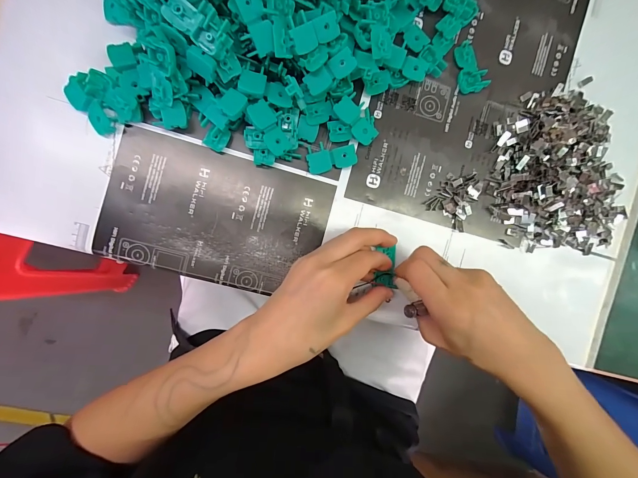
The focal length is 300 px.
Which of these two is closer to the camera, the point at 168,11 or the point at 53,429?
the point at 168,11

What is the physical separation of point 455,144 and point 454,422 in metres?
1.07

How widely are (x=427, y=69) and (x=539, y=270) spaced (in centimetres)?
22.2

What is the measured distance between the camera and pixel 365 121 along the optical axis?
0.26m

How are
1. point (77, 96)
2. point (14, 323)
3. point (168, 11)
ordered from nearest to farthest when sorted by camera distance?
point (168, 11) < point (77, 96) < point (14, 323)

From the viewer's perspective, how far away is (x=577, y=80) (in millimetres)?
291

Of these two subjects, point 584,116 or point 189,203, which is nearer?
point 189,203

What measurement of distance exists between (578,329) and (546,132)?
8.07 inches

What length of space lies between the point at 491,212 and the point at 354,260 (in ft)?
0.52

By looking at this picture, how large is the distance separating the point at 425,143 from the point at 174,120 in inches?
8.52

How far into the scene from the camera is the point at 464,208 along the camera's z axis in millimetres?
282

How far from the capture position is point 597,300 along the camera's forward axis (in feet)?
1.02

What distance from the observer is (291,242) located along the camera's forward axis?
0.869 ft

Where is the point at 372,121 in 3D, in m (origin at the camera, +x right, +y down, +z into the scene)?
(0.047, -0.103, 0.263)

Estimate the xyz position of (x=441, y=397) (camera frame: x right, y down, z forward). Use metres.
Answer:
(0.434, 0.561, 1.059)

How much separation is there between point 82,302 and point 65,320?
9.5 centimetres

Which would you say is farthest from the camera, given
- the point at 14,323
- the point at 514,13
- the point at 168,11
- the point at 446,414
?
the point at 446,414

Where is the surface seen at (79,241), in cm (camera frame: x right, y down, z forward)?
(-19.4, 0.2, 24.2)

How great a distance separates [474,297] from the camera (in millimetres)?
215

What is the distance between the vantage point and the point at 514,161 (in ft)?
0.93

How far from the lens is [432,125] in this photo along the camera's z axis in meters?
0.28

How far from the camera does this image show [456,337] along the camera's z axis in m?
0.22
